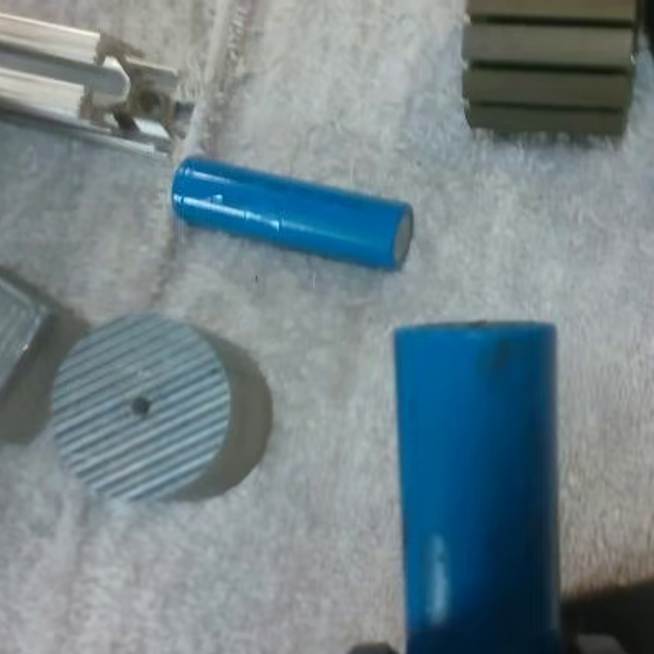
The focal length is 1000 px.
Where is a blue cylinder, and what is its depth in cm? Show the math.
Position in the image: (307, 217)
Endpoints: (173, 188), (410, 240)
Apparent size = sqrt((410 - 173)^2 + (240 - 188)^2) = 243 px
True size ≈ 6.6 cm
Distance = focal length * true size / apparent size = 1000 * 6.6 / 243 = 27.2 cm
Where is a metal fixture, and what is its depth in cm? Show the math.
Position in the image: (161, 405)
Endpoints: (53, 407), (269, 407)
Apparent size = 269 - 53 = 216 px
True size ≈ 5.5 cm
Distance = focal length * true size / apparent size = 1000 * 5.5 / 216 = 25.5 cm
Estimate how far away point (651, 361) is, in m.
0.260
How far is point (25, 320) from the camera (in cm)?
26.1
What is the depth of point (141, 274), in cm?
28.8
